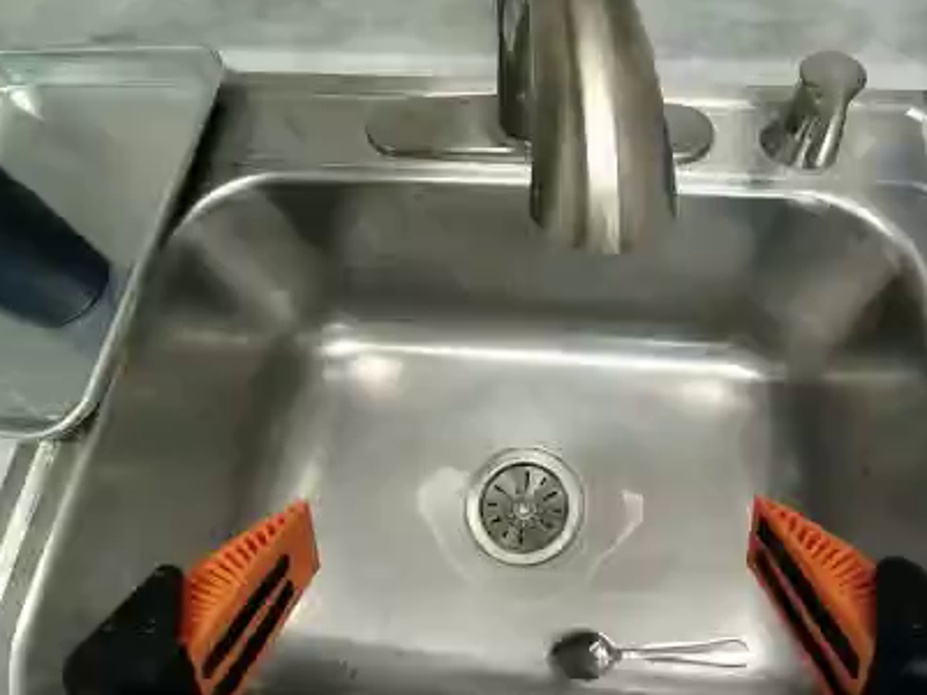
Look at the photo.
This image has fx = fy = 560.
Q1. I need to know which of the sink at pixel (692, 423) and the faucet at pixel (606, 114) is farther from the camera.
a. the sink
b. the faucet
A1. a

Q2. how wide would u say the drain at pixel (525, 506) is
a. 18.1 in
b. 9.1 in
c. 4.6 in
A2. c

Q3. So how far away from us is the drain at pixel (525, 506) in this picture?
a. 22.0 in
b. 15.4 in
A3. a

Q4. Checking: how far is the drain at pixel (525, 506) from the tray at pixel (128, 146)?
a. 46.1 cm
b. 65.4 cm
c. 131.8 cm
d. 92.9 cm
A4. a

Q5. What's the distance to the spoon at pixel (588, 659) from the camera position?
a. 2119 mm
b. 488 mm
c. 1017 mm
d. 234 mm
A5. b

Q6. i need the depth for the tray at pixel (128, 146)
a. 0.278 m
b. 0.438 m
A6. b

